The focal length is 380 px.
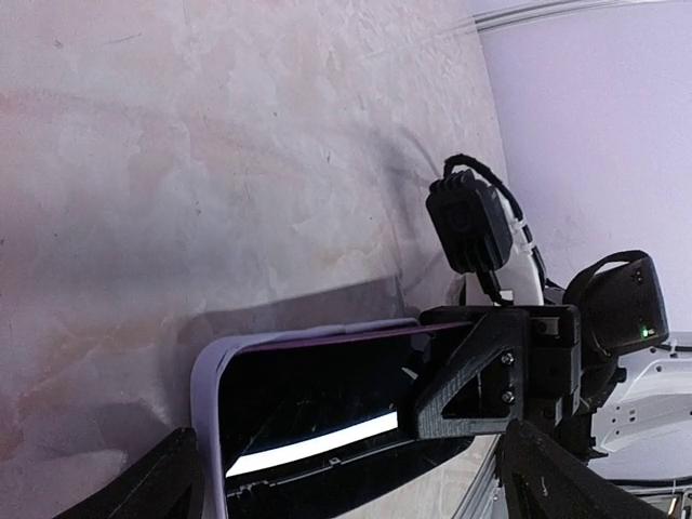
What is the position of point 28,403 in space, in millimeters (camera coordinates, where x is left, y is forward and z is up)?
(76, 64, -34)

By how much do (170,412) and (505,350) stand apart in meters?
0.15

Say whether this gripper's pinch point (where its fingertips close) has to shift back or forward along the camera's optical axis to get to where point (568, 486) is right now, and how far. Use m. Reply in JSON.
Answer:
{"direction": "back", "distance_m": 0.034}

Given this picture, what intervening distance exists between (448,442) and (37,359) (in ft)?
0.57

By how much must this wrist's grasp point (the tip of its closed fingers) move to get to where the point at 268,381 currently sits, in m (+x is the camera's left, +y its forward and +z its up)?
(0.025, 0.016, 0.014)

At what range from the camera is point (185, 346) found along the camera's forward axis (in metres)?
0.11

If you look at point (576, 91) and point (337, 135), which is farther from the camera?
point (576, 91)

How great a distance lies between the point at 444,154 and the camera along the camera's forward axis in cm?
32.9

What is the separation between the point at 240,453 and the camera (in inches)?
3.93

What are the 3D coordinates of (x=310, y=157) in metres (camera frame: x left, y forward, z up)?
(0.016, 0.165, 0.046)

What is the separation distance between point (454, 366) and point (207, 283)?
0.367 ft

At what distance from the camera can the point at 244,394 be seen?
0.341ft

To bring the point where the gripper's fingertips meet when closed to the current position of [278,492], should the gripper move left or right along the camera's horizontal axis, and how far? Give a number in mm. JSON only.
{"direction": "left", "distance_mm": 23}

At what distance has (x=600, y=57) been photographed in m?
0.56

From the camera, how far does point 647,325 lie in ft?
0.64

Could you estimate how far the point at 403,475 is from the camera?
14.7 cm

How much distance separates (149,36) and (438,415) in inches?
7.15

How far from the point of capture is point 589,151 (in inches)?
23.70

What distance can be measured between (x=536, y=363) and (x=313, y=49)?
20.1cm

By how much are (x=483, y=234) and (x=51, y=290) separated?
187mm

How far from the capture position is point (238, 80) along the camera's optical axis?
13.0 centimetres

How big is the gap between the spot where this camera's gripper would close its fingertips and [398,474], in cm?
6.8

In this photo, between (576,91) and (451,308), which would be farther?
(576,91)

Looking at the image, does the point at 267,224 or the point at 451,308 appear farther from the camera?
the point at 451,308

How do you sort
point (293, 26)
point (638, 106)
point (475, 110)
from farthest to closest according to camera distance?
point (638, 106), point (475, 110), point (293, 26)

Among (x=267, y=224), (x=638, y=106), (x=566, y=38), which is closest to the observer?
(x=267, y=224)

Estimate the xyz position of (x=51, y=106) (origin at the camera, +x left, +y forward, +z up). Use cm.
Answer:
(7.7, 7.3, 4.0)
